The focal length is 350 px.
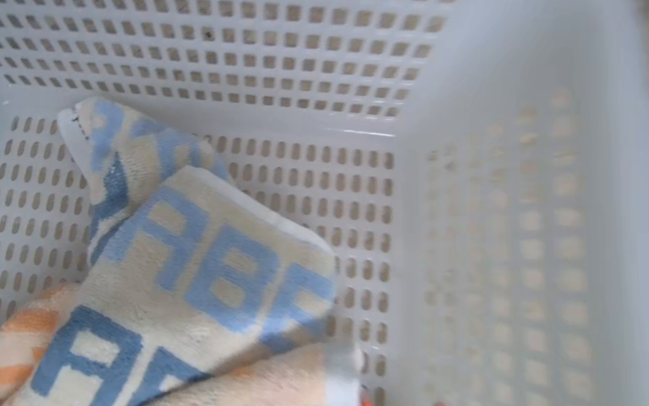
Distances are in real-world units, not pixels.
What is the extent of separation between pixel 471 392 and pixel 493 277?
0.046 m

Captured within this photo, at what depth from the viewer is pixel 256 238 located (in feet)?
0.534

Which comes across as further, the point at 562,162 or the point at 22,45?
the point at 22,45

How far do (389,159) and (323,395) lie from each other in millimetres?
134

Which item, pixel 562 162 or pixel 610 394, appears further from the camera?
pixel 562 162

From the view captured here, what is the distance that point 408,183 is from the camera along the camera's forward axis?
0.737 ft

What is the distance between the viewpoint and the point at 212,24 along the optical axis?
16.3cm

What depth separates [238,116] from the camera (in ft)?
0.705

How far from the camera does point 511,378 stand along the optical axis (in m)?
0.149

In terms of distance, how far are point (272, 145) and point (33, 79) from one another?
0.154m

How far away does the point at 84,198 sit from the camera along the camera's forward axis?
0.195 m

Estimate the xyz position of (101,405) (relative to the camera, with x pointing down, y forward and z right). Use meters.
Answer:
(0.082, 0.136, -0.096)

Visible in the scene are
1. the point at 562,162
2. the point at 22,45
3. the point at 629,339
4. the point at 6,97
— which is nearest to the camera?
the point at 629,339

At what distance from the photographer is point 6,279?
18.1 centimetres

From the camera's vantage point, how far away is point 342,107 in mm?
217

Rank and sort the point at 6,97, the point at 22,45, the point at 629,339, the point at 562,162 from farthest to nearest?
the point at 6,97, the point at 22,45, the point at 562,162, the point at 629,339

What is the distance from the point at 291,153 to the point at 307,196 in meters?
0.027

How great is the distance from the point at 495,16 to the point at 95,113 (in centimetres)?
21.2

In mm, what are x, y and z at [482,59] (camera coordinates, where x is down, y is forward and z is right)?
(-62, 181, 69)

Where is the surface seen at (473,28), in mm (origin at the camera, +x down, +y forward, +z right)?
(-73, 174, 63)

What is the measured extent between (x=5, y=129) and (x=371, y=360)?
266mm

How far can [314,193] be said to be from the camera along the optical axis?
218mm
